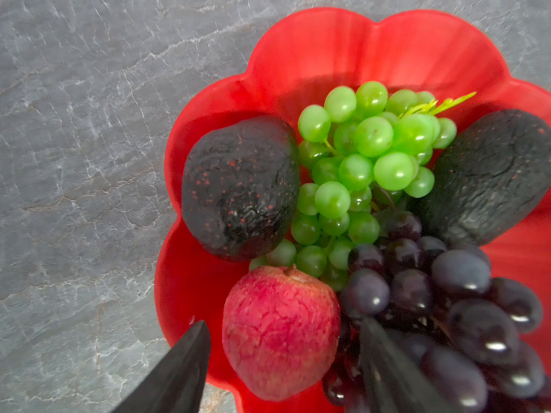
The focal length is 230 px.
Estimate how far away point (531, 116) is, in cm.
12.8
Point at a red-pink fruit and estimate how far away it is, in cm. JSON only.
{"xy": [281, 332], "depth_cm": 8.6}
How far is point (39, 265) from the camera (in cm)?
17.2
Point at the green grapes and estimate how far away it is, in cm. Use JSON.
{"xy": [367, 153], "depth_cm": 11.8}
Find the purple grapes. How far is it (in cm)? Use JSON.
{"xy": [464, 303], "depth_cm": 8.2}
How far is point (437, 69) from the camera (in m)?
0.156
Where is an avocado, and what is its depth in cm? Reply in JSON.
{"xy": [239, 189], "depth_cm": 9.3}
